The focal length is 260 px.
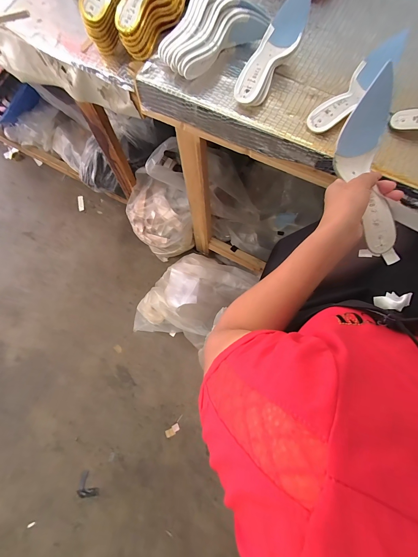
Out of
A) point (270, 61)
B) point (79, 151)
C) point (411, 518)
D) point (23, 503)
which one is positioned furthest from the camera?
point (79, 151)

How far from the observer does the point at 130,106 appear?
0.637 meters

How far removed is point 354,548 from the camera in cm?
10.0

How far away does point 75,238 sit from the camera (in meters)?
1.276

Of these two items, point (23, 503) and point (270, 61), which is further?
point (23, 503)

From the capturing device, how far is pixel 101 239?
1.288 meters

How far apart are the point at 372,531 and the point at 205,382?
154 millimetres

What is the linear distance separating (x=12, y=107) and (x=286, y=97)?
4.095ft

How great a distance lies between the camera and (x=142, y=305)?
1.087 metres

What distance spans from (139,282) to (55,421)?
24.83 inches

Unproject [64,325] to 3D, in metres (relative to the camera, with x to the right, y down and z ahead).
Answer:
(-0.627, 0.205, 1.132)

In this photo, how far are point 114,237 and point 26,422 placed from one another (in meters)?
0.849

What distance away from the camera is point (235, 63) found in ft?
1.842

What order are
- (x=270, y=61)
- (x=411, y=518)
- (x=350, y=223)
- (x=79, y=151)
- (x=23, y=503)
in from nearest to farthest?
(x=411, y=518), (x=350, y=223), (x=270, y=61), (x=23, y=503), (x=79, y=151)

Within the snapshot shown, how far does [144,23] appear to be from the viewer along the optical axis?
1.837ft

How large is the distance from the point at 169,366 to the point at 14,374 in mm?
644

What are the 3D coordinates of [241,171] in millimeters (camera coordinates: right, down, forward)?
(147, -479, 1169)

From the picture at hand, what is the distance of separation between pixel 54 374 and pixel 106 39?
1.125 m

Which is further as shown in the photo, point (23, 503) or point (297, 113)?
point (23, 503)

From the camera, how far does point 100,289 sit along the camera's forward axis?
1.185 meters

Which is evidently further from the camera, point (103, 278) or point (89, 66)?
point (103, 278)

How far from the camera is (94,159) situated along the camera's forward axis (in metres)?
1.016

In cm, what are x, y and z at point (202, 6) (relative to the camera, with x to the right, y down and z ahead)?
(-1.3, -53.0, 50.7)
